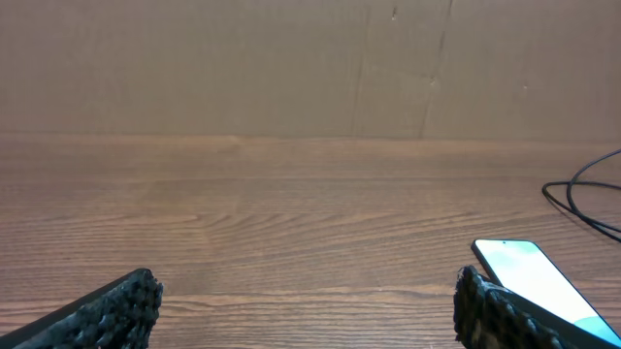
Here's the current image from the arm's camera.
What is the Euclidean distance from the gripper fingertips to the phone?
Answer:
0.336m.
